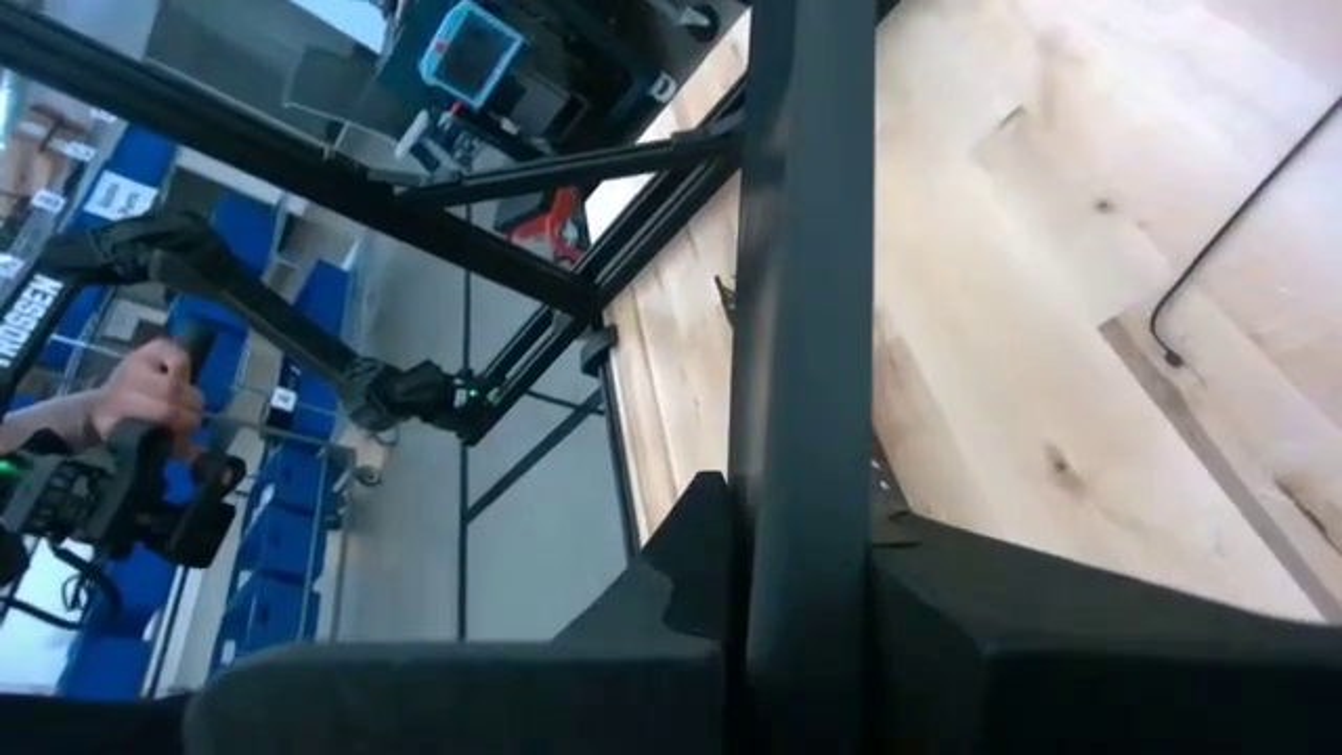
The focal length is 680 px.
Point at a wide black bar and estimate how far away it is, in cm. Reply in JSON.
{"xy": [49, 53], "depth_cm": 45.2}
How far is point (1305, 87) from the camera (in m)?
0.310
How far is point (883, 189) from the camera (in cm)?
48.4
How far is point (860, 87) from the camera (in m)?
0.079
